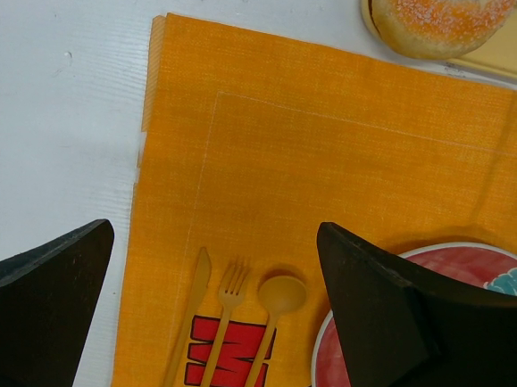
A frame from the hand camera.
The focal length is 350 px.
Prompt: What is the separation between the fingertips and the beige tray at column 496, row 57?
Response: The fingertips are 258 millimeters from the beige tray at column 496, row 57.

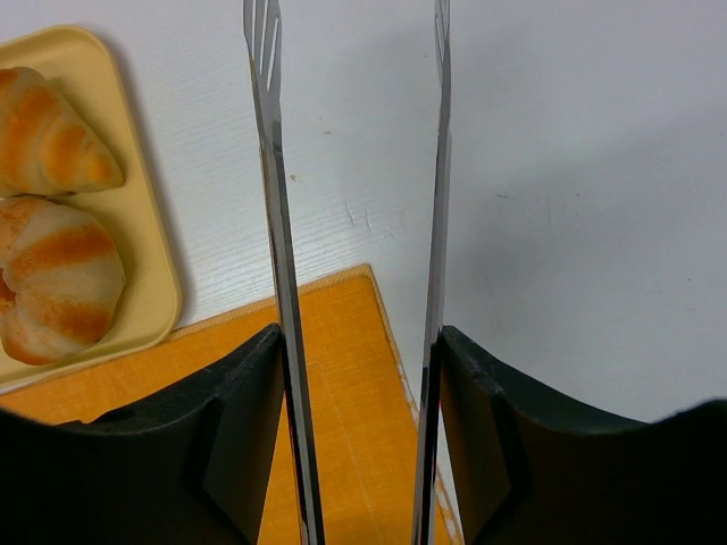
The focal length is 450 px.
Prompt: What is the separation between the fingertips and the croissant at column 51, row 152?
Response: The fingertips are 245 millimeters from the croissant at column 51, row 152.

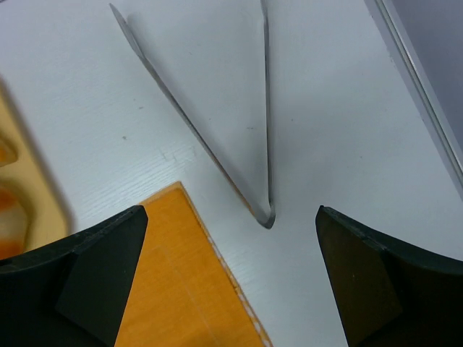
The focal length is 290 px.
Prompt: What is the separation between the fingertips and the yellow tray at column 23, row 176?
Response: The fingertips are 268 millimeters from the yellow tray at column 23, row 176.

